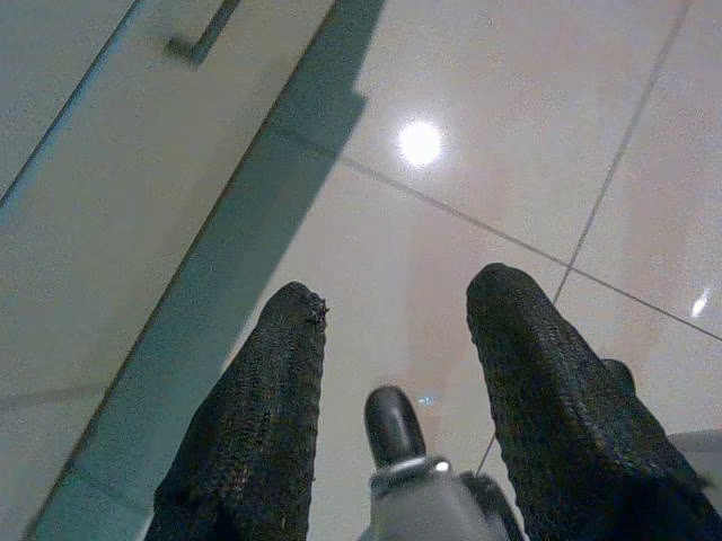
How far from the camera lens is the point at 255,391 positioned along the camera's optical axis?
68 mm

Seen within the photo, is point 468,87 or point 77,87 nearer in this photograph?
point 77,87

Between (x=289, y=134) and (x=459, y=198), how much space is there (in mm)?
272

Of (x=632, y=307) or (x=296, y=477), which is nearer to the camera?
(x=296, y=477)

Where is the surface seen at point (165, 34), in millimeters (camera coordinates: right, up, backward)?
(-142, 173, -327)

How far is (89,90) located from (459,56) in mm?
571

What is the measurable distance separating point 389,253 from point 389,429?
0.791ft

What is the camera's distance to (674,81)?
0.70m

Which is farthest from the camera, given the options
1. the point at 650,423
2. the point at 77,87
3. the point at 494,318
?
the point at 77,87

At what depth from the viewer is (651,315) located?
0.65 meters

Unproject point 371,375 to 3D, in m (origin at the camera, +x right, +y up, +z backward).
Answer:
(0.012, -0.140, -0.630)

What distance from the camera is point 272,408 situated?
6.6 centimetres

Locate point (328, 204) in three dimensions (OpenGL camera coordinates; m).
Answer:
(-0.050, 0.102, -0.670)

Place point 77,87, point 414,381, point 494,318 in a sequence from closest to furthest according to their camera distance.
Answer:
point 494,318
point 77,87
point 414,381

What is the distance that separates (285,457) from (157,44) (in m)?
0.35

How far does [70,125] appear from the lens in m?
0.29

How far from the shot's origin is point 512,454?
3.08 inches

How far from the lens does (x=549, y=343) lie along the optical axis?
72 millimetres

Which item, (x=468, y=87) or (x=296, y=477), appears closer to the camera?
(x=296, y=477)

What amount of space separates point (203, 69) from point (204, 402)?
390 mm

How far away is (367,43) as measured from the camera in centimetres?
71.0

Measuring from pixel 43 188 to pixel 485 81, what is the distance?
24.23 inches

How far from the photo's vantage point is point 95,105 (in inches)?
11.80
